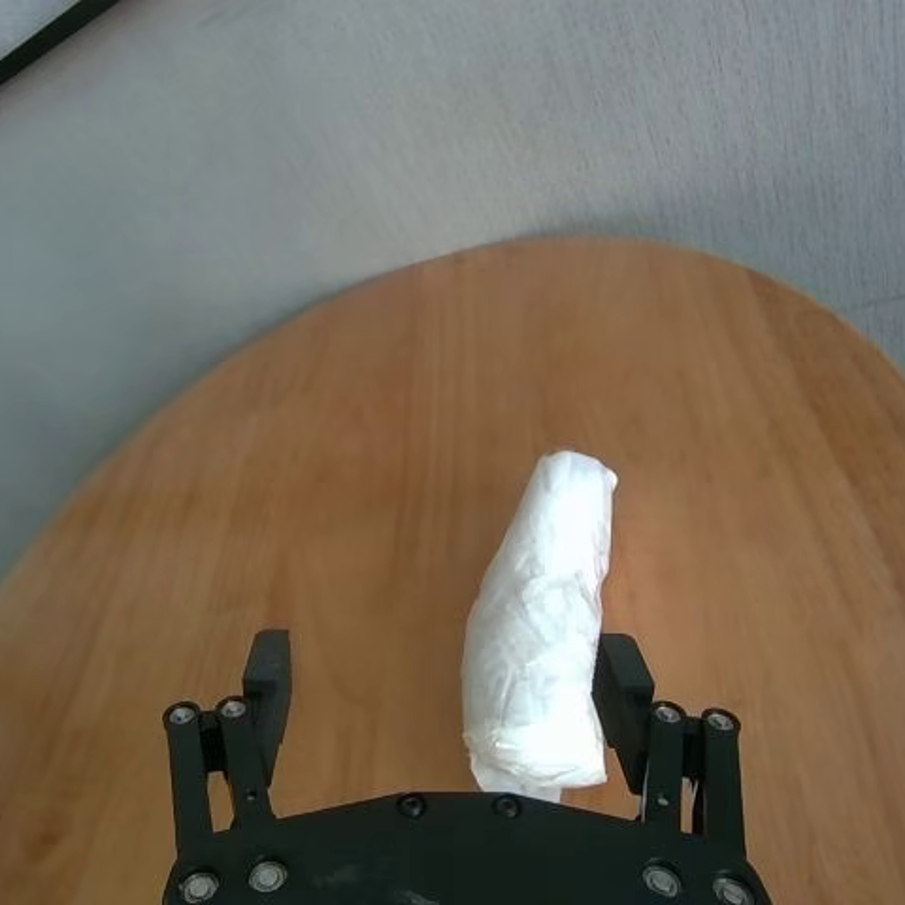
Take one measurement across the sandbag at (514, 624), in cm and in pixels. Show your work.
Real span: about 4.6 cm
Edges: (468, 623), (600, 628)
Apparent span = sqrt((600 - 468)^2 + (628 - 623)^2) = 132 px
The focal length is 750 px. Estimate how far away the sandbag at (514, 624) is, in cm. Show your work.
Distance = focal length * real span / apparent span = 750 * 4.6 / 132 = 26.1 cm
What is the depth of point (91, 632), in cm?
45.7
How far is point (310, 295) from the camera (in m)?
0.61
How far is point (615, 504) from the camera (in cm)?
32.3
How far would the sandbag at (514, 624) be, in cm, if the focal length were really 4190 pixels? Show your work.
Distance = focal length * real span / apparent span = 4190 * 4.6 / 132 = 146.0 cm
